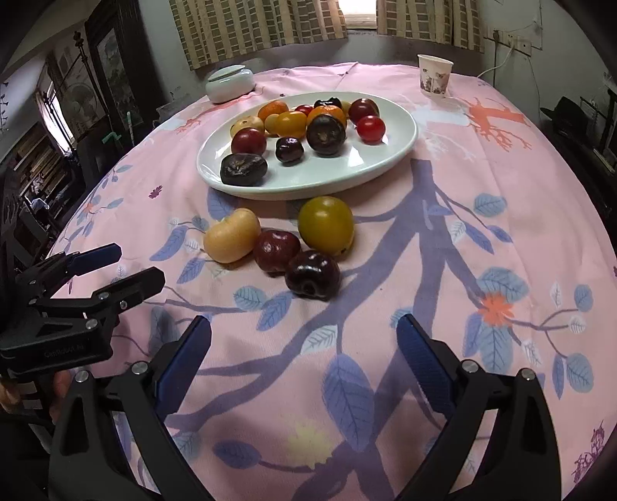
The image puts point (191, 142) at a depth of 36.2 centimetres.
The depth of point (356, 365) is 12.0 centimetres.
From the viewpoint of this photo, point (481, 186) is 18.0 centimetres away.
Ranking point (459, 213) and point (398, 312) by depth, the farther comes out as point (459, 213).
The extra depth of point (309, 117) over point (257, 293) is 8.8 centimetres.
The distance of point (356, 365) from point (257, 293) is about 8.0 centimetres.
Straight-line distance, point (398, 312) to point (191, 142): 42.1 centimetres.
